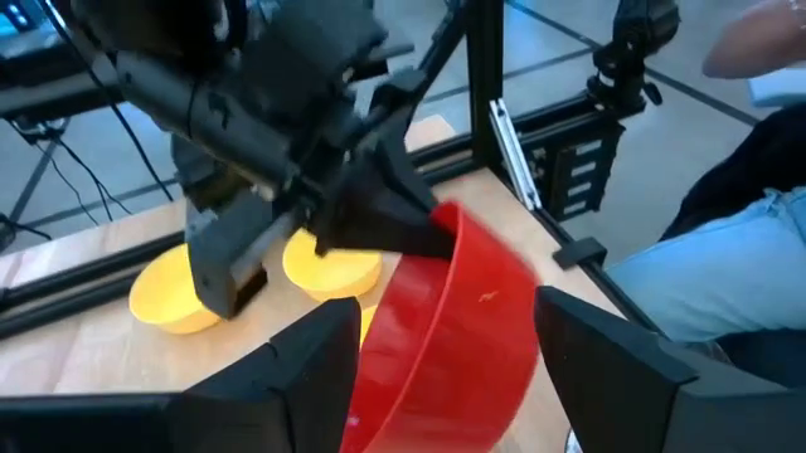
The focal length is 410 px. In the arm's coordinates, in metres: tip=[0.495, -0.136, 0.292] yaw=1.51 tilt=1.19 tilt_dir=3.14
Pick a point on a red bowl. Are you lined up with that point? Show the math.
Red bowl: pixel (448, 350)
Going straight down, the gripper lands at: (453, 371)
Offset right in the image ≈ 0.000 m
Offset up in the image ≈ 0.006 m
Image right, in the arm's axes = (cos(yaw), sin(yaw)) = (cos(1.51), sin(1.51)) = (0.061, 0.998)
Image up, in the arm's axes = (-sin(yaw), cos(yaw)) = (-0.998, 0.061)
Move = offset right · image right + offset up · image up = 0.000 · (0.061, 0.998) + 0.006 · (-0.998, 0.061) = (-0.006, 0.000) m
New position = tip + move = (0.495, -0.136) + (-0.006, 0.000) = (0.489, -0.136) m
Distance to move = √((-0.006)² + 0.000²) = 0.006 m
Lined up (within 0.02 m)? 0.006 < 0.02, so yes
